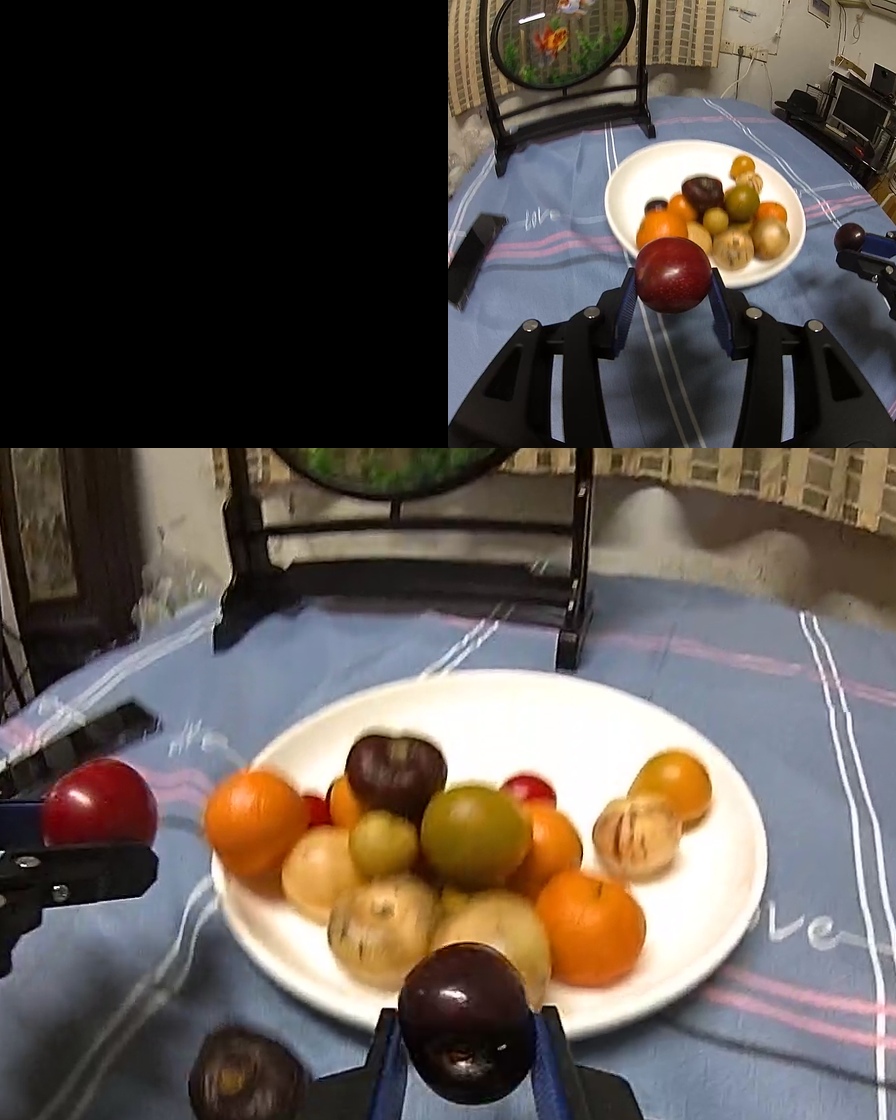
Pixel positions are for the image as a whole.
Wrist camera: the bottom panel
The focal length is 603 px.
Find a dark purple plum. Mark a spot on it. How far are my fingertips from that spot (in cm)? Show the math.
Where the fingertips would meet: pixel (476, 1039), depth ≈ 12.9 cm
Dark purple plum: pixel (468, 1024), depth ≈ 10.8 cm
Forward = object depth − fingertip depth = 10.8 − 12.9 = -2.1 cm
Right of the fingertips ≈ -0.2 cm
Down from the fingertips ≈ -0.9 cm
Straight-line distance = √(forward² + right² + down²) = √((-2.1)² + (-0.2)² + (-0.9)²) = 2.3 cm
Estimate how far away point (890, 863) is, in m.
0.264
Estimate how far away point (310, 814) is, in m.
0.262
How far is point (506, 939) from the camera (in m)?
0.194
